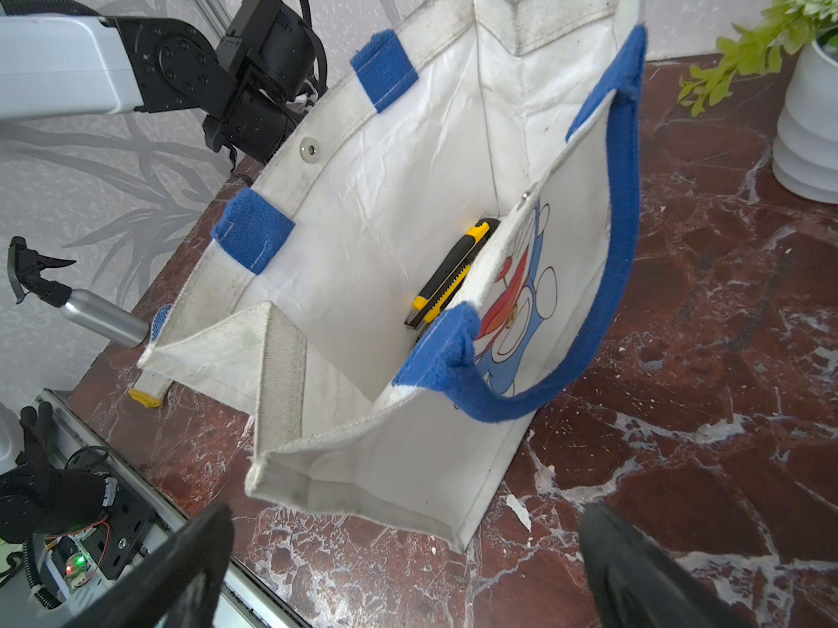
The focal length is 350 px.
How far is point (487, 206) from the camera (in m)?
0.40
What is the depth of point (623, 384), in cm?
30.5
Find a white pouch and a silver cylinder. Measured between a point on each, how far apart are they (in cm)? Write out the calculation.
White pouch: at (479, 119), depth ~ 30.9 cm
Silver cylinder: at (88, 310), depth ~ 52.7 cm
Difference in the image plane ~ 55.8 cm
Depth difference = 52.7 - 30.9 = 21.8 cm
Straight-line distance = sqrt(difference in the image plane**2 + depth difference**2) = sqrt(55.8**2 + 21.8**2) = 59.9 cm
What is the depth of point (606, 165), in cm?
22.4
